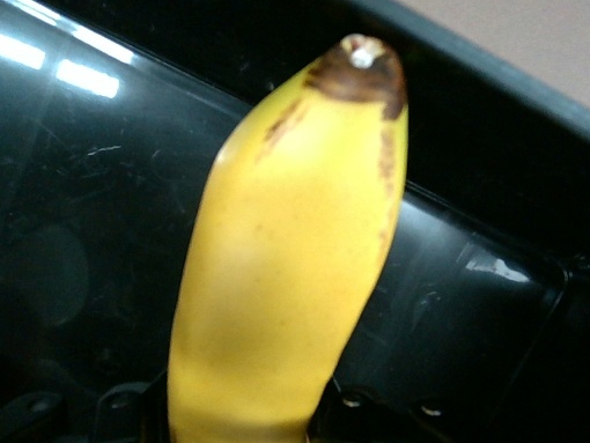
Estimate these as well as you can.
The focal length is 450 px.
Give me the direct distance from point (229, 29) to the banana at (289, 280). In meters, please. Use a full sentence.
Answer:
The 3D distance between point (229, 29) and the banana at (289, 280) comes to 0.065 m.
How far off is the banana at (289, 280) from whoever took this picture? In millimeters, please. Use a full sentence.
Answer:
From where the picture was taken, the banana at (289, 280) is about 91 mm away.
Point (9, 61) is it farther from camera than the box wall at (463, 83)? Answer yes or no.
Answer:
Yes
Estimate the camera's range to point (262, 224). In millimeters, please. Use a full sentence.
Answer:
The camera sees point (262, 224) at a depth of 86 mm.
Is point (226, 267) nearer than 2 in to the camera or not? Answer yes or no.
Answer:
No
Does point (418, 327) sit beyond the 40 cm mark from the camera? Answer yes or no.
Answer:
No
